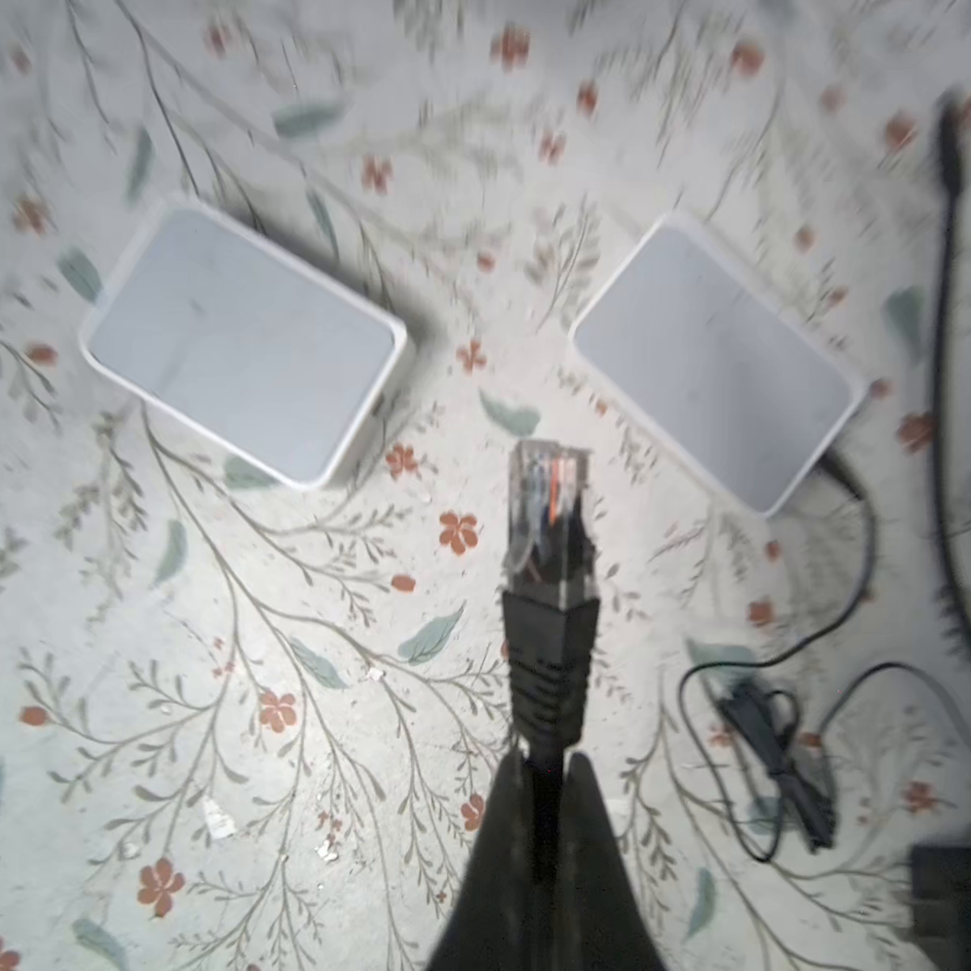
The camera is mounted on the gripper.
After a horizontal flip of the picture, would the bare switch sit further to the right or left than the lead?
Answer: right
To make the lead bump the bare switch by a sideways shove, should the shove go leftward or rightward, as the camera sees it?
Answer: leftward
